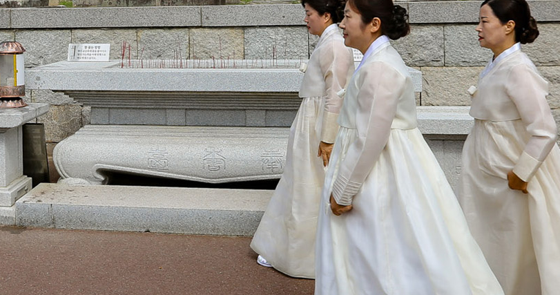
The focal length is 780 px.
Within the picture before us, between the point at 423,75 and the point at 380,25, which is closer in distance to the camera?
the point at 380,25

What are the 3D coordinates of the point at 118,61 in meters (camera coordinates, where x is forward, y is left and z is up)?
(6.80, 1.43, 0.76)

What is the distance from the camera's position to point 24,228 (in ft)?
17.3

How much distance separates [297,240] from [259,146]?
1418 millimetres

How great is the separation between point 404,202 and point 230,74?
293 centimetres

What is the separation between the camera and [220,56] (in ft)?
24.8

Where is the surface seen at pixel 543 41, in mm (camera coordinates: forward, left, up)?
(7482, -2377, 979)

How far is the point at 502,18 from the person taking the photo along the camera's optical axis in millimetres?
3488

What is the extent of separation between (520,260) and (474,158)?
0.48m

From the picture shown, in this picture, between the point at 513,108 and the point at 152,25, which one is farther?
the point at 152,25

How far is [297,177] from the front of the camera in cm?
441

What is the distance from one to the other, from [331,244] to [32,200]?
2.91 meters

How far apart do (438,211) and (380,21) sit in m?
0.78

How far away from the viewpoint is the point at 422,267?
2955mm

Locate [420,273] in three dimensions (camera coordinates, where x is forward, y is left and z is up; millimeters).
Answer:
(2964, -495, -448)

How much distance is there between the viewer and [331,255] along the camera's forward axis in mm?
3121

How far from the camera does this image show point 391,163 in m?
3.05

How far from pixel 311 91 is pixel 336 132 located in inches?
11.8

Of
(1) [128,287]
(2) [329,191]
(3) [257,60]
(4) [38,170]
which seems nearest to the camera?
(2) [329,191]

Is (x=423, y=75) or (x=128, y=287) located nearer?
(x=128, y=287)

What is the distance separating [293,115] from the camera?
5.97 metres

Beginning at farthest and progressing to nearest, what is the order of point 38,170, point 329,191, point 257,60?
point 257,60 > point 38,170 > point 329,191

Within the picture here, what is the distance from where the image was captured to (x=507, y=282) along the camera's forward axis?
3687 mm
